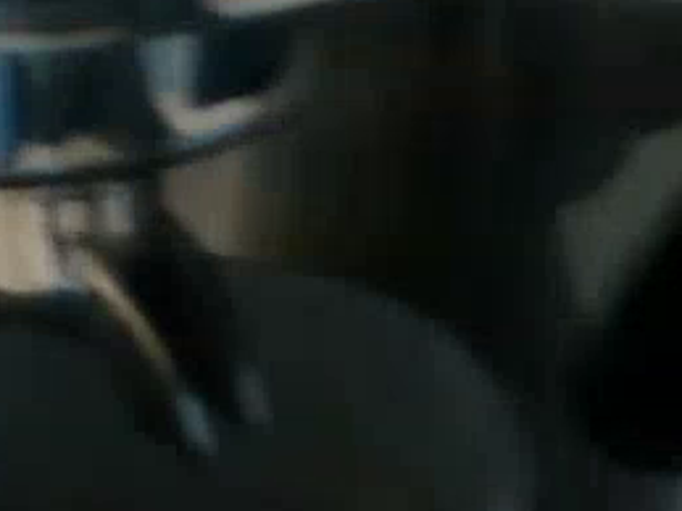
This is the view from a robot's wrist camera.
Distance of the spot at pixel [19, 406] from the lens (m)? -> 0.163 meters.
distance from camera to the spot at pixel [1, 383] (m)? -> 0.165 meters.
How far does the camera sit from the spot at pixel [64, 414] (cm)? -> 16.3 centimeters.
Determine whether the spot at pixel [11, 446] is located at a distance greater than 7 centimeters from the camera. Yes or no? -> Yes.
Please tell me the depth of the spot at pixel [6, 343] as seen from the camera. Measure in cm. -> 16.6 centimeters.
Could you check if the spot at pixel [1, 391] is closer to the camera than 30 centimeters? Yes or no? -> Yes.
